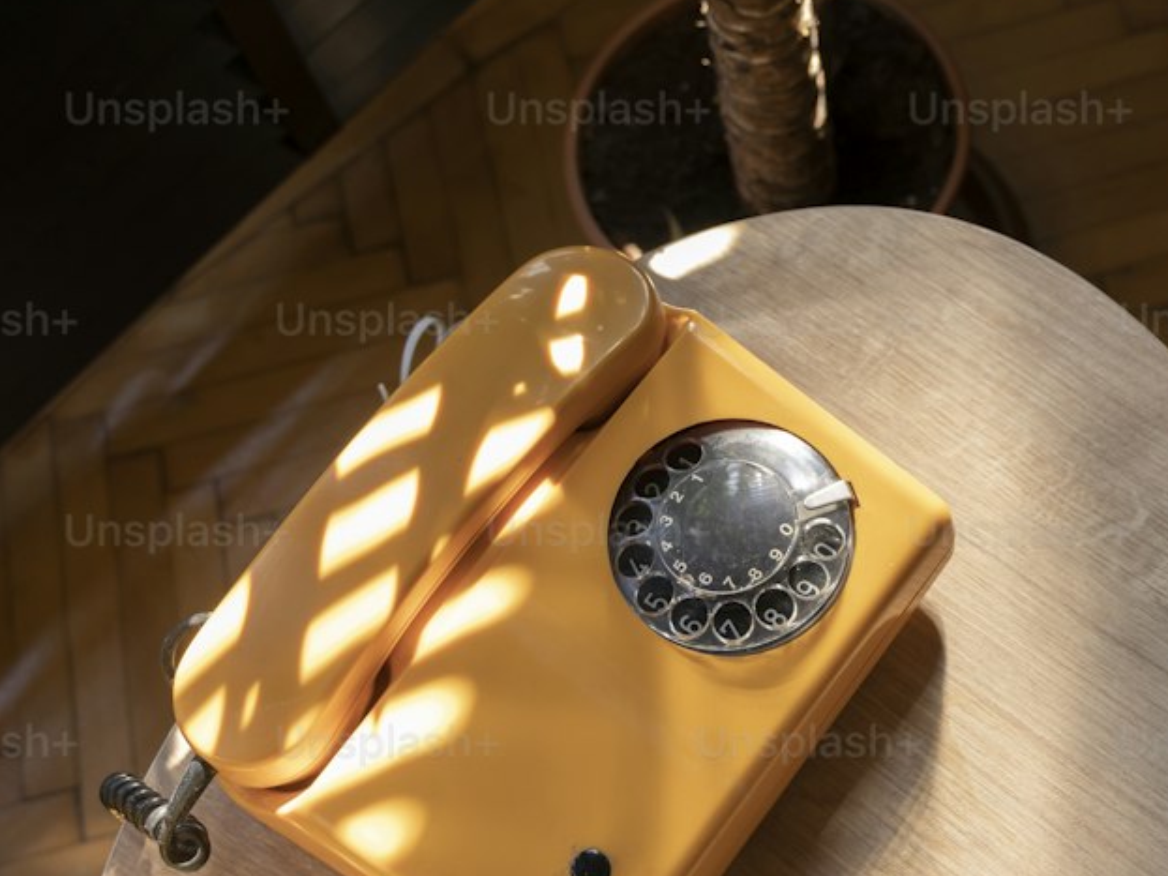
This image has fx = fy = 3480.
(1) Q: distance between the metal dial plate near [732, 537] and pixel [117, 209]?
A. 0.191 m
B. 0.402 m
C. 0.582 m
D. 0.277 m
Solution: C. 0.582 m
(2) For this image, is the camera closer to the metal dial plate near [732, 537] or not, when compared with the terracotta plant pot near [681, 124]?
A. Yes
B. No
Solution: A. Yes
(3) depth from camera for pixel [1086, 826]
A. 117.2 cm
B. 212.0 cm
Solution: A. 117.2 cm
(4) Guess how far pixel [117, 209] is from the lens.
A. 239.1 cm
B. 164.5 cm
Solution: B. 164.5 cm
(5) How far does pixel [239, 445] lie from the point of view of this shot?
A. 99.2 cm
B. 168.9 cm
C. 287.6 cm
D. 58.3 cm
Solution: B. 168.9 cm
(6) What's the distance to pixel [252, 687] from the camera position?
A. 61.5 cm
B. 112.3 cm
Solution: B. 112.3 cm
